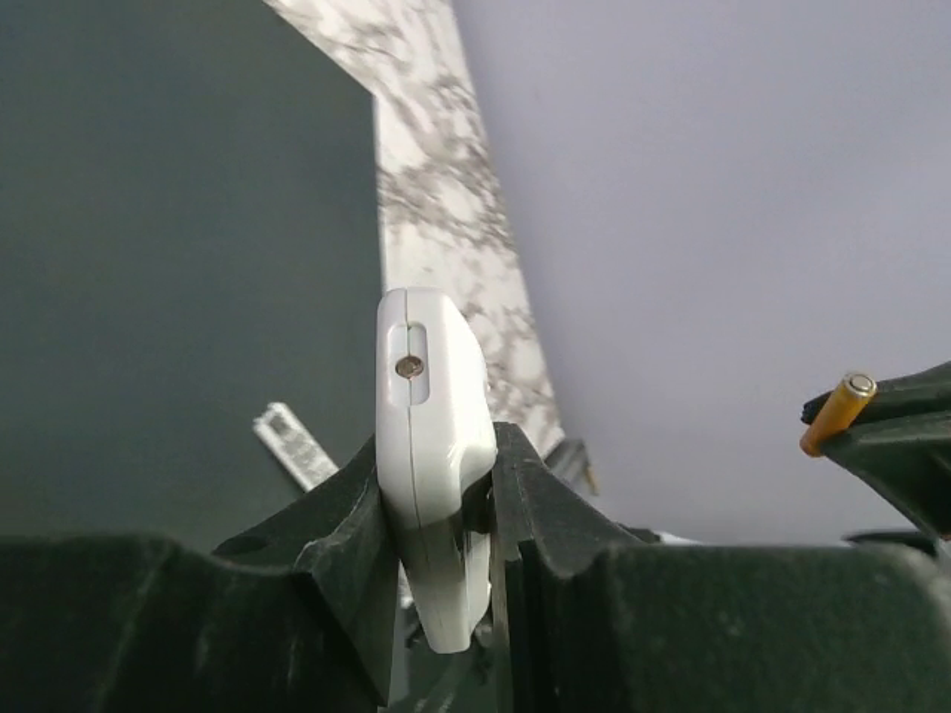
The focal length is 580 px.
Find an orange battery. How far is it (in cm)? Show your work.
Pixel: (850, 397)
Edges: (805, 452), (867, 376)
Size in the image = √((867 - 805)² + (452 - 376)²) = 98 px
Real size ≈ 3.7 cm
Distance from the camera = focal length · real size / size in the image = 580 · 3.7 / 98 = 21.9 cm
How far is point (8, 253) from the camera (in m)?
0.217
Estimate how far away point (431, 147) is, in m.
0.642
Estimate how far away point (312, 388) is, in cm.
34.5
